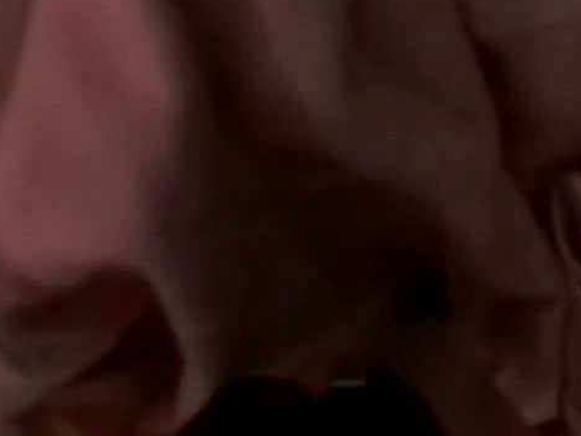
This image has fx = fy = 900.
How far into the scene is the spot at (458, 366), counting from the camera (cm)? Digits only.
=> 11.7
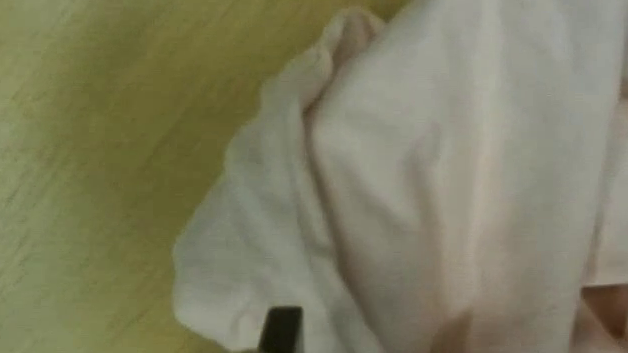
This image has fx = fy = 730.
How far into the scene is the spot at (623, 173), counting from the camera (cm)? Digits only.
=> 20.0
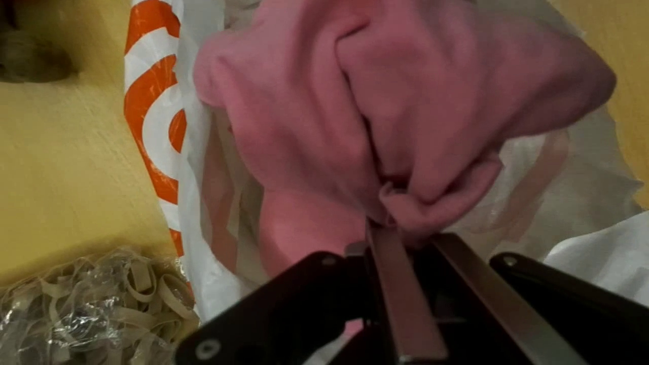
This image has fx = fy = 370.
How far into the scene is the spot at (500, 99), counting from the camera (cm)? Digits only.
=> 10.7
